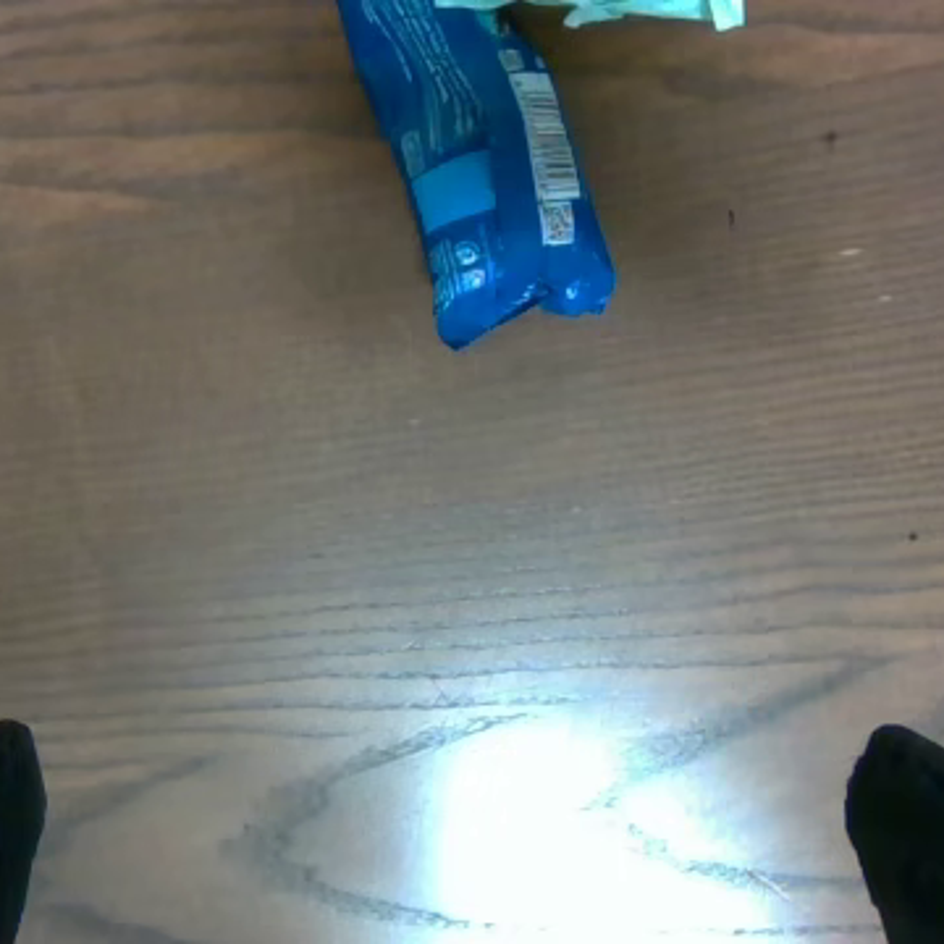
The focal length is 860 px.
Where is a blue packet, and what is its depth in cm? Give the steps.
Pixel: (460, 87)
Endpoints: (404, 177), (564, 127)
Apparent size = sqrt((564 - 404)^2 + (177 - 127)^2) = 168 px
Real size: about 4.6 cm
Distance = focal length * real size / apparent size = 860 * 4.6 / 168 = 23.5 cm
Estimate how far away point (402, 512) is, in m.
0.274
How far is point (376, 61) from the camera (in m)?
0.241
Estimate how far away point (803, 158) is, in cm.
26.3
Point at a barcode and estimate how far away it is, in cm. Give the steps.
Pixel: (533, 93)
Endpoints: (531, 75), (562, 200)
Apparent size = sqrt((562 - 531)^2 + (200 - 75)^2) = 129 px
Real size: about 3.5 cm
Distance = focal length * real size / apparent size = 860 * 3.5 / 129 = 23.3 cm
